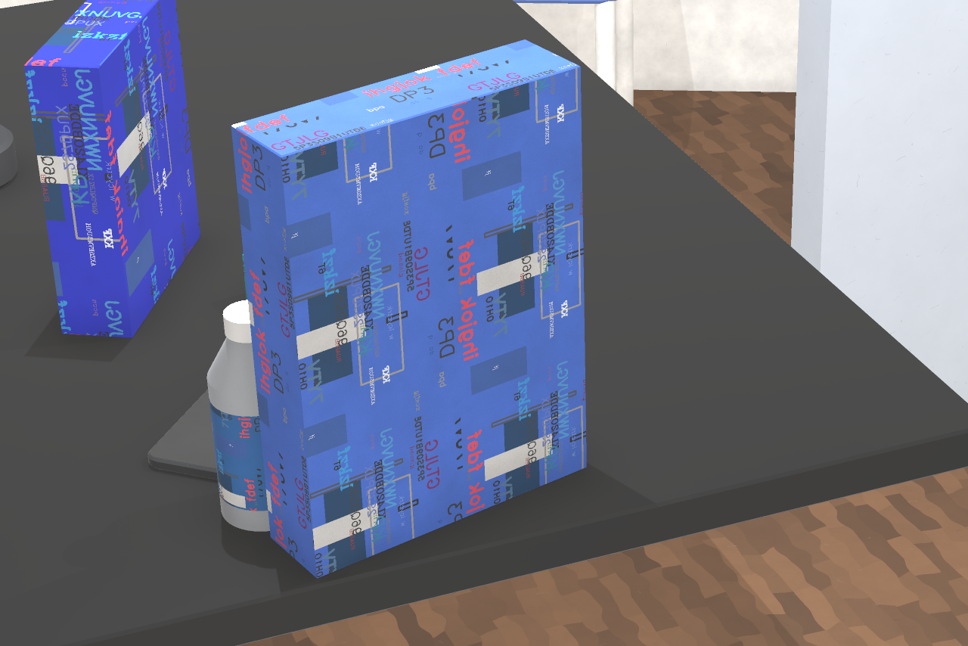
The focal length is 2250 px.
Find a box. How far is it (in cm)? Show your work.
Location: (415, 299)
Edge pixels: (403, 75), (446, 524)
Size in the image = √((446 − 403)² + (524 − 75)²) = 451 px
Actual size ≈ 27.9 cm
Distance = focal length × actual size ÷ size in the image = 2250 × 27.9 ÷ 451 = 139.2 cm
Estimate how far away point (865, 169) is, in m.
2.632
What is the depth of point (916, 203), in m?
2.681
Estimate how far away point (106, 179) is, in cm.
153.8
